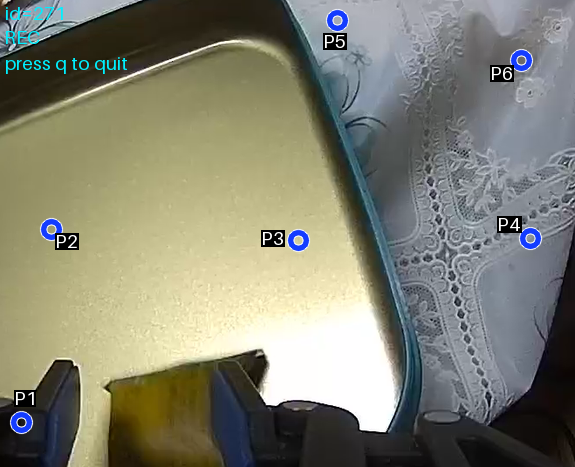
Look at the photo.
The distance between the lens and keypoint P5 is 27.3 centimetres.
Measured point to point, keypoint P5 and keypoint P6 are 8.2 centimetres apart.
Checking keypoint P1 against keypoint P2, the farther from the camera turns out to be keypoint P2.
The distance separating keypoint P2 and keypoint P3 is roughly 10.1 centimetres.
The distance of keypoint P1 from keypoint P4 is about 20.1 centimetres.
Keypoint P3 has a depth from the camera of 22.6 centimetres.
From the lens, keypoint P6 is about 25.6 centimetres away.
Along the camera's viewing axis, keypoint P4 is 23.9 centimetres out.
